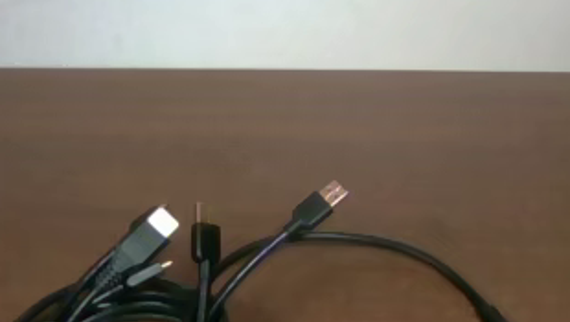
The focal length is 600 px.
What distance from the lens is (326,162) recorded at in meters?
0.474

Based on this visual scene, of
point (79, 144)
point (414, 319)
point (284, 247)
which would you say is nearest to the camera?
point (414, 319)

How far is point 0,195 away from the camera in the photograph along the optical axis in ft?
1.585

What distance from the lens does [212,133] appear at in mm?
535

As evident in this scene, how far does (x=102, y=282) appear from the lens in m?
0.341

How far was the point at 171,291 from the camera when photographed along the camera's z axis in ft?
1.146

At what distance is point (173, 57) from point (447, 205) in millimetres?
378

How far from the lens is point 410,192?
42.5 centimetres

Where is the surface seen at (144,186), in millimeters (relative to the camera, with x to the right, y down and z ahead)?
(-104, 19, 471)

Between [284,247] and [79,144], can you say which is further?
[79,144]

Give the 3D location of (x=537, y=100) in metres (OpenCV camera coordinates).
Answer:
(0.235, -0.056, 0.528)

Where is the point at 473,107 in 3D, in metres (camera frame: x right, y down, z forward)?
(0.172, -0.049, 0.526)

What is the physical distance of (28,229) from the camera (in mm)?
439

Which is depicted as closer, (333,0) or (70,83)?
(333,0)

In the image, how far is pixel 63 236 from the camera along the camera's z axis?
1.404ft

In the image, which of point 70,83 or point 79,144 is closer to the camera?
point 79,144

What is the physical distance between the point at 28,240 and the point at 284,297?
0.189m

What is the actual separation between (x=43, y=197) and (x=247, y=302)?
0.207 m

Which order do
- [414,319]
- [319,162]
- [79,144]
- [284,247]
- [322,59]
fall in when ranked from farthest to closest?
[322,59]
[79,144]
[319,162]
[284,247]
[414,319]

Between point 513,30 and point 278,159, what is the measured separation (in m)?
0.275

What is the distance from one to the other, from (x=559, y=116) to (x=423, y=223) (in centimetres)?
19.8

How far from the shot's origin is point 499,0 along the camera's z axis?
1.817ft

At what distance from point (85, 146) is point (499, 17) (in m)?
0.400
